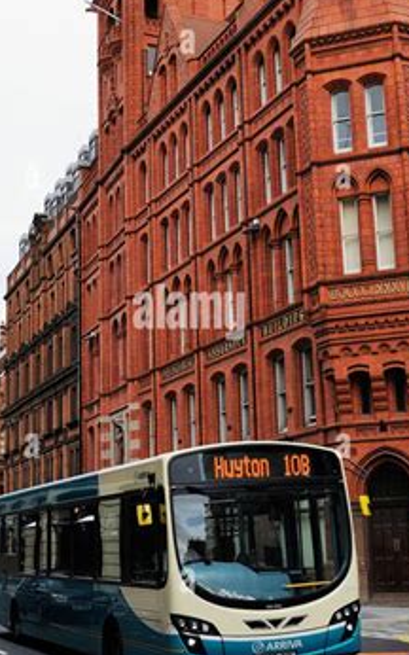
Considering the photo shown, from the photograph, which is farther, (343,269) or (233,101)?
(233,101)

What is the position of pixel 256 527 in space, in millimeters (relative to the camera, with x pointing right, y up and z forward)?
(695, -2667, 13070)

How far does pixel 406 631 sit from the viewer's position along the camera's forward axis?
67.3ft

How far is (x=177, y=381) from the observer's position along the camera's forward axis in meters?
39.3

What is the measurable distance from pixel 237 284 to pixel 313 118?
7.14 meters

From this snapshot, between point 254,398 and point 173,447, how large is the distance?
7.48 meters

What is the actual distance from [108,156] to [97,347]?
953 cm

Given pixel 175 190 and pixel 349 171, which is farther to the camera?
pixel 175 190

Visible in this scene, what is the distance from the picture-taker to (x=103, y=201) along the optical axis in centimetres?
4885

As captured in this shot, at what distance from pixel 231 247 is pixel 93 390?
55.7 feet

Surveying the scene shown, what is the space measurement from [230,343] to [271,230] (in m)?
4.75

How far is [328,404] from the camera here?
2839cm

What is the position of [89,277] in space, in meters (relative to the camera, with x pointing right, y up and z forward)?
(-5.99, 2.61, 51.44)

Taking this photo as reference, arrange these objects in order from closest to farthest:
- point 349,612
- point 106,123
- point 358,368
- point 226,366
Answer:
1. point 349,612
2. point 358,368
3. point 226,366
4. point 106,123

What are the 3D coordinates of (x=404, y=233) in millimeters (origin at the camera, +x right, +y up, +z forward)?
(5761, 2697, 28606)

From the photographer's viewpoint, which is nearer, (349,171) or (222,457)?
(222,457)

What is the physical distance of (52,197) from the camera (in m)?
64.4

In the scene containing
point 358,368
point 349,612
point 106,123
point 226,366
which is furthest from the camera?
point 106,123

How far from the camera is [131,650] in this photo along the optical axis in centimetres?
1368

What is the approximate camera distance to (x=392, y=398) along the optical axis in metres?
27.8

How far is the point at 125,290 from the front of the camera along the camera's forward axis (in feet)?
147

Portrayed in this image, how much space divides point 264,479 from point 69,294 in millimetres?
43718

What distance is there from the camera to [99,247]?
4921 cm
